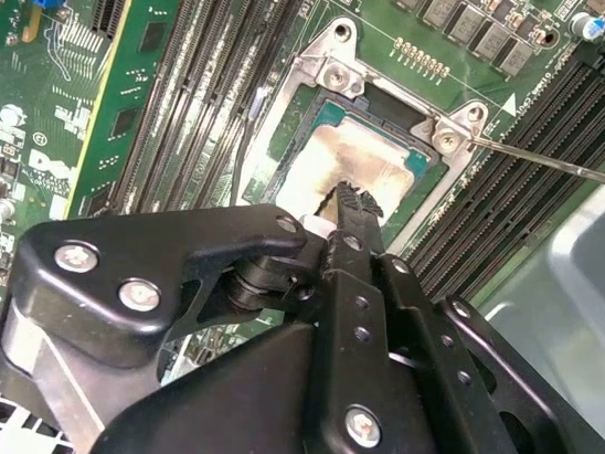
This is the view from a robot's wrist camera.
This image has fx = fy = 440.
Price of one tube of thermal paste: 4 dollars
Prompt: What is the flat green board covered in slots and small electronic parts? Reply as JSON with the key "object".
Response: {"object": "circuit board"}

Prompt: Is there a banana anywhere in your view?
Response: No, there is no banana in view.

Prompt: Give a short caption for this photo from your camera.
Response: Black gripper over a computer motherboard

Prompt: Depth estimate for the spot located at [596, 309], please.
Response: It's roughly 152 mm from the lens.

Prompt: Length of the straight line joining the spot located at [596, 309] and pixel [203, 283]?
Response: About 141 mm apart.

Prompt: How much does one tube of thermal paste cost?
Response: One tube of thermal paste costs 4 dollars.

